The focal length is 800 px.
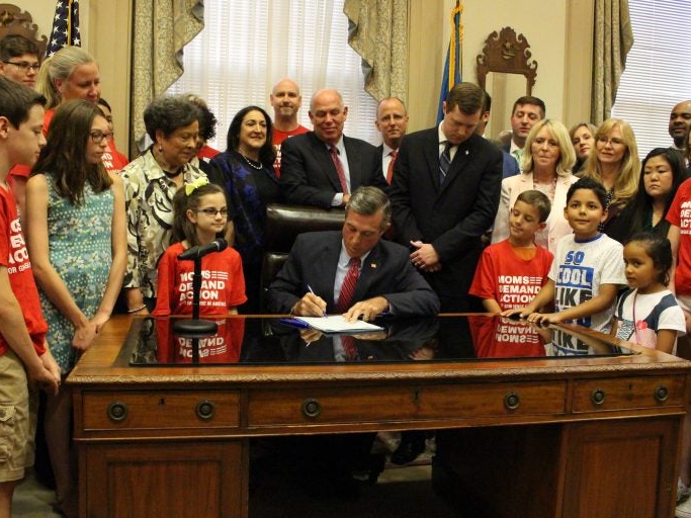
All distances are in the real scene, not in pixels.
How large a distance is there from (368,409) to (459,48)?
4.24 meters

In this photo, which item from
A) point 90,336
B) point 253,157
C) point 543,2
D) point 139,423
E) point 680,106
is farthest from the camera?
point 543,2

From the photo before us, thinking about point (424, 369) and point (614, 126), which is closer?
point (424, 369)

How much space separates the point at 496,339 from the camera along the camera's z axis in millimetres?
2719

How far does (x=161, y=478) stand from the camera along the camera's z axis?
2133 millimetres

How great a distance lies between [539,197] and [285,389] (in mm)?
1933

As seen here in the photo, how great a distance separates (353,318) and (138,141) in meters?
3.30

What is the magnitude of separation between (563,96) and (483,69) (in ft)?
2.72

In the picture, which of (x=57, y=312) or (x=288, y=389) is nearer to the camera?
(x=288, y=389)

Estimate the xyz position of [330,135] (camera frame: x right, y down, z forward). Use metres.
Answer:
(-0.08, -0.62, 4.00)

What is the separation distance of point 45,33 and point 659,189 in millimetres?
4145

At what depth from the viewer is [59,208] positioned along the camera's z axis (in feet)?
9.27

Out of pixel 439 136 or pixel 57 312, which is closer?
pixel 57 312

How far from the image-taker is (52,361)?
7.82 ft

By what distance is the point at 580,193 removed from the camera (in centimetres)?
349

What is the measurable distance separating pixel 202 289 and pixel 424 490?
4.32 feet

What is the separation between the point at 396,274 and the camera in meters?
3.24

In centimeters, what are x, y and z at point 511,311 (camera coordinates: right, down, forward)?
(69, 22, 330)

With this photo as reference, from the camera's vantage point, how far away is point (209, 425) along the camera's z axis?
7.00 feet

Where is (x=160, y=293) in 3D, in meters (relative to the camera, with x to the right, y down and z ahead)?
(-0.71, 0.13, 3.06)

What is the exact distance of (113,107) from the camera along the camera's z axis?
570cm

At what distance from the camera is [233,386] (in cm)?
213

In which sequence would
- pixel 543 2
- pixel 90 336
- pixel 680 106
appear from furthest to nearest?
pixel 543 2
pixel 680 106
pixel 90 336
